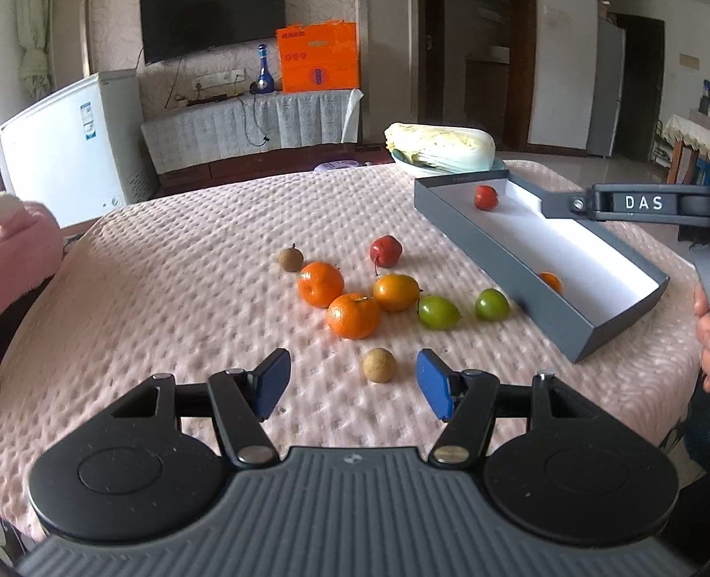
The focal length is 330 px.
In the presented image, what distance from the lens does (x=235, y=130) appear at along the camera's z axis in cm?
158.2

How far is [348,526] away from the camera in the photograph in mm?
40

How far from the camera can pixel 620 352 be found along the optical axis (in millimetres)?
220

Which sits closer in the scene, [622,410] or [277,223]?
[622,410]

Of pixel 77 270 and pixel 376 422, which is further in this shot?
pixel 77 270

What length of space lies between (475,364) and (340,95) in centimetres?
169.4

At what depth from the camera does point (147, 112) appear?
5.559 feet

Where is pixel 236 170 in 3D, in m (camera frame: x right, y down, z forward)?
(-0.662, -0.608, 1.716)

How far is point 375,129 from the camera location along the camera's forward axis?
209.9 centimetres

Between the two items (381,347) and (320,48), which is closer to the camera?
(381,347)

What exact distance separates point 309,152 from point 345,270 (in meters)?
1.585

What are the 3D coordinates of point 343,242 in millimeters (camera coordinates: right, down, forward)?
(-12, -41, 382)

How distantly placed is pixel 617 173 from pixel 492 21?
2.086 metres

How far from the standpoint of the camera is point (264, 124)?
1598 millimetres

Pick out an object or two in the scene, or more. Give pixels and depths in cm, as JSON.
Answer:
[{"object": "desk", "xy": [178, 289], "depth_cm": 32.0}, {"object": "tray", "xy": [501, 252], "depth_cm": 28.8}, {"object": "brown fruit", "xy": [378, 365], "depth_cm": 22.0}]

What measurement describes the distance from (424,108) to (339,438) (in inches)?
93.82

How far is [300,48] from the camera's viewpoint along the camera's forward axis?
138.7 cm

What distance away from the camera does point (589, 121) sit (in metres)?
2.285
